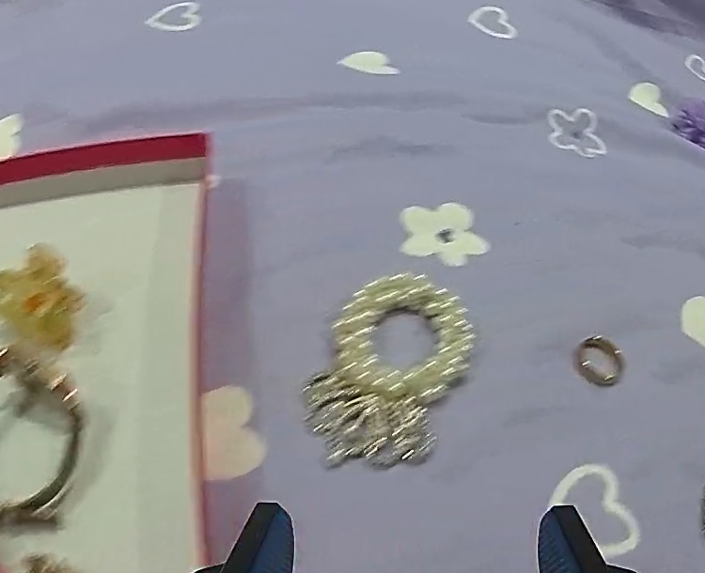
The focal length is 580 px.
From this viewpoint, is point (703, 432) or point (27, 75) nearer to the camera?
point (703, 432)

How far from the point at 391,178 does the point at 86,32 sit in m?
0.252

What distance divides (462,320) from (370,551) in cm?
10.3

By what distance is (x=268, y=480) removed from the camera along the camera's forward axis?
189 millimetres

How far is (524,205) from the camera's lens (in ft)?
0.990

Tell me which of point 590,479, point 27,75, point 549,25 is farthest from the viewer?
point 549,25

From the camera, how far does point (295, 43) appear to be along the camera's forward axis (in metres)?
0.366

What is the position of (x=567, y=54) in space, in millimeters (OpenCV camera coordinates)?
(170, -198, 431)

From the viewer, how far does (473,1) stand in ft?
1.444

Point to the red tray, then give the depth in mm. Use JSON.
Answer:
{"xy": [148, 341], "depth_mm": 227}

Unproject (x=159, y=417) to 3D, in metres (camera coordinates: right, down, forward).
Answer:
(-0.072, 0.046, 0.203)

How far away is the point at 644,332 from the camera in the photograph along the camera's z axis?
0.255 meters

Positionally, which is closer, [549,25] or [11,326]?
[11,326]

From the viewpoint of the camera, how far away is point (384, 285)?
0.801ft

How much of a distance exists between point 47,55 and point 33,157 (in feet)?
0.424

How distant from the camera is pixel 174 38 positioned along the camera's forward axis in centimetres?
35.8

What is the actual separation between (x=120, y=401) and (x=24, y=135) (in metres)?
0.214

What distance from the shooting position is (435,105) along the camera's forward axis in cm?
34.6
